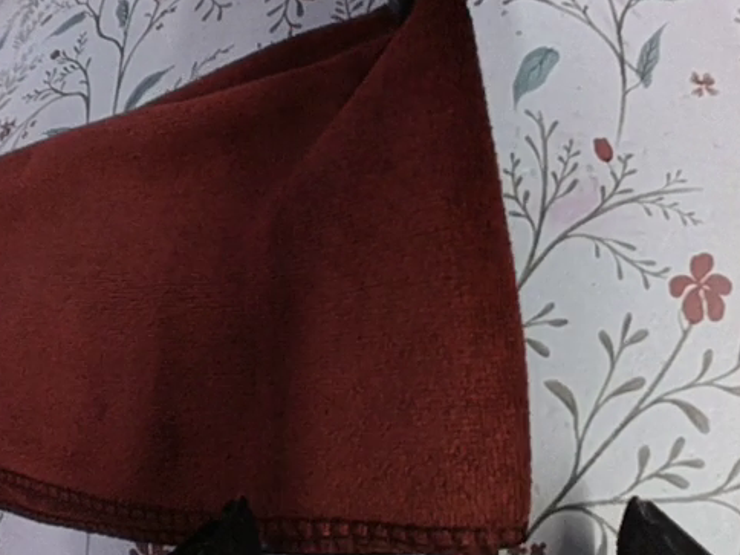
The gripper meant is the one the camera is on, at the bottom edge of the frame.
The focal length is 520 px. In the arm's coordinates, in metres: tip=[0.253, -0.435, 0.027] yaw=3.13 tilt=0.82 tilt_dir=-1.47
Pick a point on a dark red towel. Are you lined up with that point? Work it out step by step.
Dark red towel: at (233, 289)
Spot straight below the gripper: (444, 526)
Error right in the image ≈ -0.059 m
Error up in the image ≈ 0.058 m
Image right, in the arm's axes = (cos(yaw), sin(yaw)) = (cos(3.13), sin(3.13)) = (-1.000, 0.012)
Image up, in the arm's axes = (-sin(yaw), cos(yaw)) = (-0.012, -1.000)
Move = error right × image right + error up × image up = -0.059 × (-1.000, 0.012) + 0.058 × (-0.012, -1.000) = (0.058, -0.059) m
Target = tip + move = (0.253, -0.435) + (0.058, -0.059) = (0.311, -0.494) m
Distance to move = √(0.058² + (-0.059)²) = 0.083 m
Lined up (within 0.02 m)? 0.083 ≥ 0.02, so no
